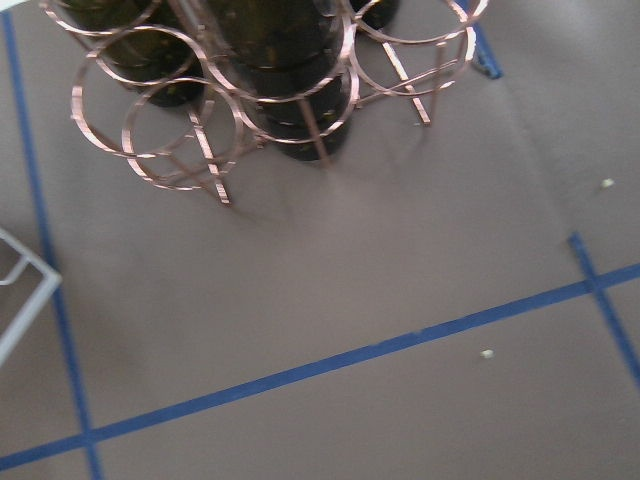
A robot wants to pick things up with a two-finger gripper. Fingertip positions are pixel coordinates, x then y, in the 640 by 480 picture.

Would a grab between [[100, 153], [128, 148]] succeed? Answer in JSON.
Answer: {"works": false, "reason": "finger_hits_object"}

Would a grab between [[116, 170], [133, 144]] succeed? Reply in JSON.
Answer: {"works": true}

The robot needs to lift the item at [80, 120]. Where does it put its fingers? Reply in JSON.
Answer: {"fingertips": [[104, 162], [123, 139]]}

